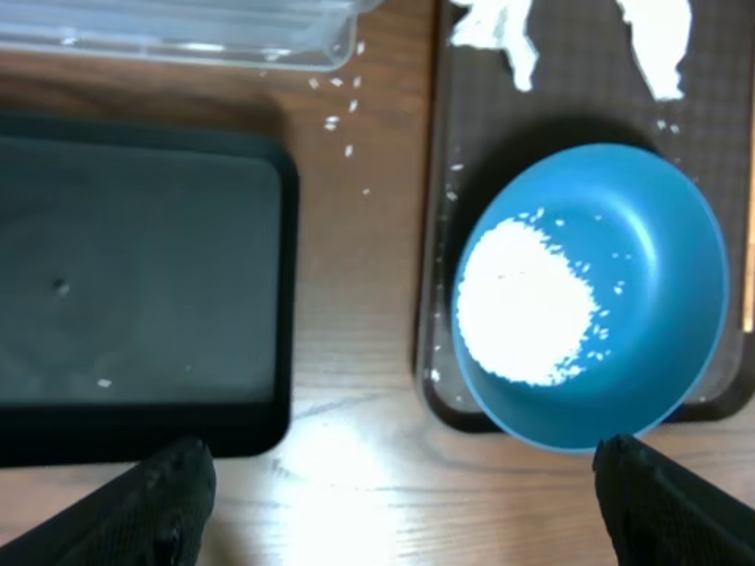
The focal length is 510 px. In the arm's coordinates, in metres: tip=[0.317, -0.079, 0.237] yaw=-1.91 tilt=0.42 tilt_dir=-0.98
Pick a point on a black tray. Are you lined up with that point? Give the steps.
Black tray: at (93, 235)
Where the gripper would land: (303, 290)
Offset right in the image ≈ -0.119 m
Offset up in the image ≈ 0.036 m
Image right, in the arm's axes = (cos(yaw), sin(yaw)) = (cos(-1.91), sin(-1.91)) = (-0.333, -0.943)
Image up, in the arm's axes = (-sin(yaw), cos(yaw)) = (0.943, -0.333)
Move = offset right × image right + offset up × image up = -0.119 × (-0.333, -0.943) + 0.036 × (0.943, -0.333) = (0.074, 0.100) m
New position = tip + move = (0.317, -0.079) + (0.074, 0.100) = (0.391, 0.021) m
Length of the move = √(0.074² + 0.100²) = 0.124 m
Lined up (within 0.02 m)? 0.124 ≥ 0.02, so no
